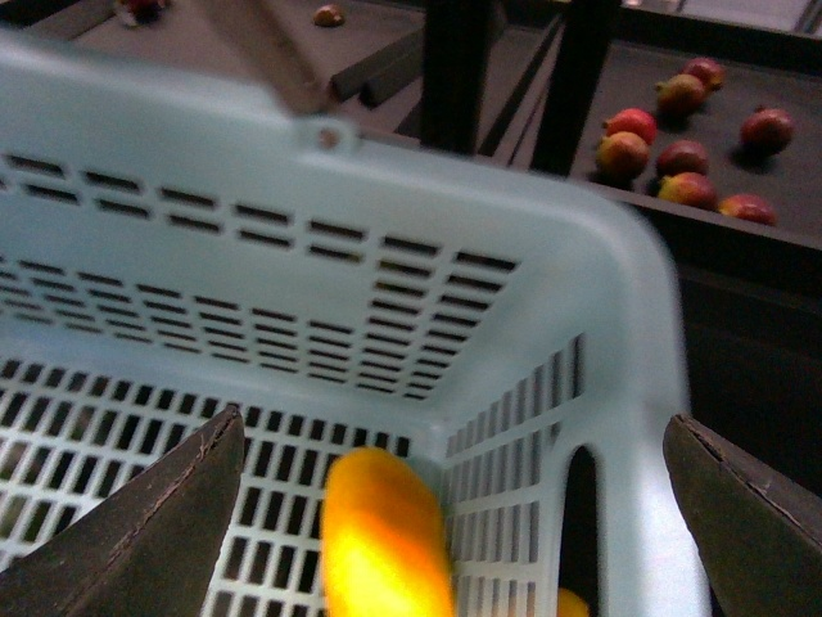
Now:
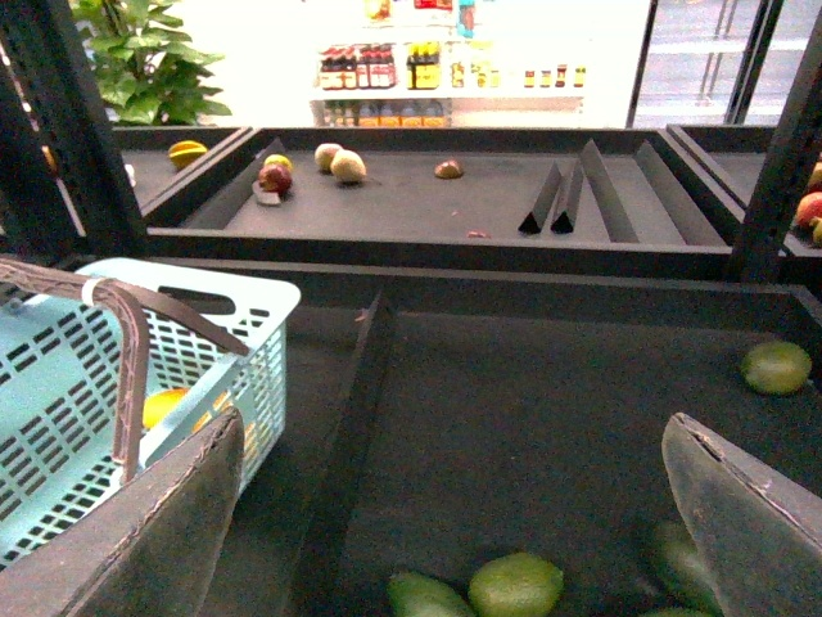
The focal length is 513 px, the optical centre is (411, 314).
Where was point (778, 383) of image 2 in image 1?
out of view
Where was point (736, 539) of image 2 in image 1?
on the gripper
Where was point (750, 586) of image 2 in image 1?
on the gripper
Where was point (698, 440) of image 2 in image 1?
on the gripper
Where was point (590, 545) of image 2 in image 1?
out of view
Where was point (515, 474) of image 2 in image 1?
hidden
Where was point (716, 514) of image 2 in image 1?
on the gripper
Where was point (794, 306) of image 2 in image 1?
out of view
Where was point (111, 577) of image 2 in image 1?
on the gripper
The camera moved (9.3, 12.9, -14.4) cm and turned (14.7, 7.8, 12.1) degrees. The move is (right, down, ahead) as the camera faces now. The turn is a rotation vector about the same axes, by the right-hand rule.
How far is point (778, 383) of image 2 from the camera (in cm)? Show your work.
Same point in image 1: out of view, so can't triangulate
Depth ≈ 64.0 cm
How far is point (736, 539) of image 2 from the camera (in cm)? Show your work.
Same point in image 1: it moves with the camera, so can't triangulate
Depth ≈ 8.0 cm
